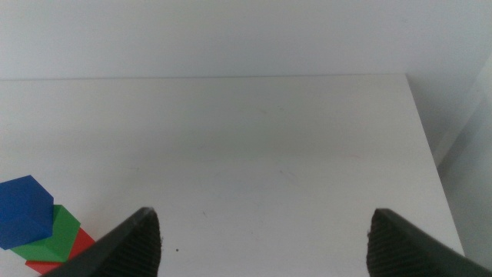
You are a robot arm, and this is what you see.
the blue cube near <26, 200> left-right relation to gripper = left
the green cube near <50, 249> L-R distance from jaws (cm) = left 22
Aim at the green cube near <50, 249> image vertical direction = down
